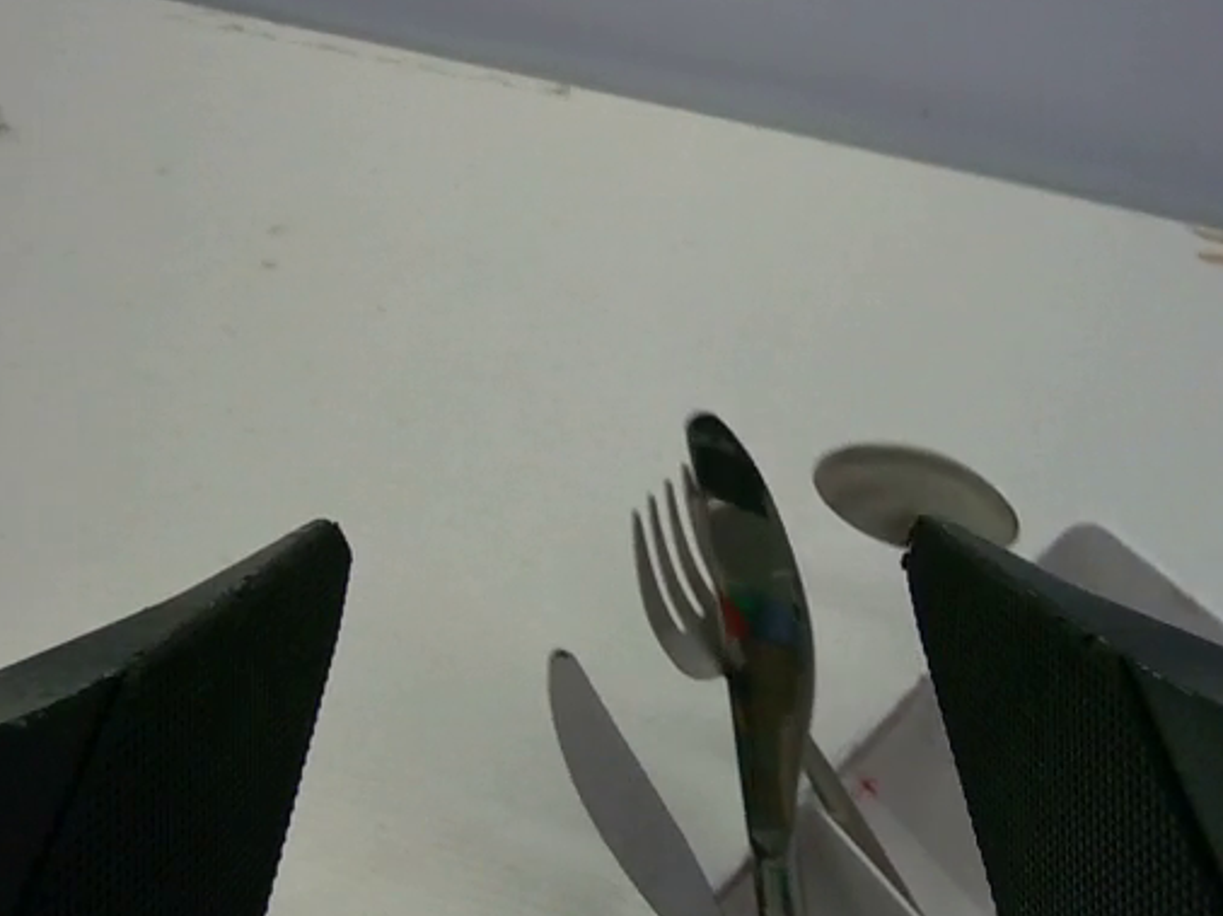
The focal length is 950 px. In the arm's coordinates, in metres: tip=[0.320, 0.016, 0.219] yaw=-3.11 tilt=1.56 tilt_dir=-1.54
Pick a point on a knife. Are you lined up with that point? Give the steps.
Knife: at (615, 789)
Going straight down, the gripper lands at: (617, 750)
Offset right in the picture ≈ -0.001 m
Offset up in the picture ≈ -0.007 m
Picture right, in the arm's axes = (cos(yaw), sin(yaw)) = (cos(-3.11), sin(-3.11)) = (-1.000, -0.032)
Picture up, in the arm's axes = (-sin(yaw), cos(yaw)) = (0.032, -1.000)
Move = offset right × picture right + offset up × picture up = -0.001 × (-1.000, -0.032) + (-0.007) × (0.032, -1.000) = (0.001, 0.007) m
Target = tip + move = (0.320, 0.016) + (0.001, 0.007) = (0.321, 0.023) m
Distance to move = √(0.001² + 0.007²) = 0.007 m
Lined up (within 0.02 m)? 0.007 < 0.02, so yes
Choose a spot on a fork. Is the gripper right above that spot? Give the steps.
Fork: at (680, 605)
Going straight down, the gripper lands at: (617, 750)
Offset right in the picture ≈ 0.014 m
Offset up in the picture ≈ 0.026 m
Picture right, in the arm's axes = (cos(yaw), sin(yaw)) = (cos(-3.11), sin(-3.11)) = (-1.000, -0.032)
Picture up, in the arm's axes = (-sin(yaw), cos(yaw)) = (0.032, -1.000)
Move = offset right × picture right + offset up × picture up = 0.014 × (-1.000, -0.032) + 0.026 × (0.032, -1.000) = (-0.013, -0.026) m
Target = tip + move = (0.320, 0.016) + (-0.013, -0.026) = (0.307, -0.010) m
Distance to move = √((-0.013)² + (-0.026)²) = 0.029 m
Lined up (within 0.02 m)? 0.029 ≥ 0.02, so no
